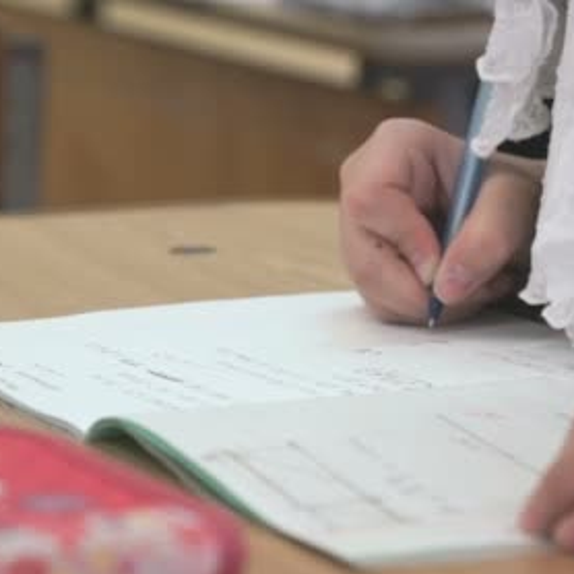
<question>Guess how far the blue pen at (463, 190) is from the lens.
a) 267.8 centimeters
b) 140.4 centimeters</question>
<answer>b</answer>
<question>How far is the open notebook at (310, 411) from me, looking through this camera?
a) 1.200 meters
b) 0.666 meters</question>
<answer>a</answer>
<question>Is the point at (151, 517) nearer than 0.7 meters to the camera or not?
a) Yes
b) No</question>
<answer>b</answer>
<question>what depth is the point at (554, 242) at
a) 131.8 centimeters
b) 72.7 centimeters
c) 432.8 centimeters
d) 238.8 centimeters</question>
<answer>a</answer>
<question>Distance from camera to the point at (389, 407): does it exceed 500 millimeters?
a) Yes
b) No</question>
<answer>a</answer>
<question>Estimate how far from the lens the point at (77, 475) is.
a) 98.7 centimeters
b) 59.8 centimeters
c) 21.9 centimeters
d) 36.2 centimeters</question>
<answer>a</answer>
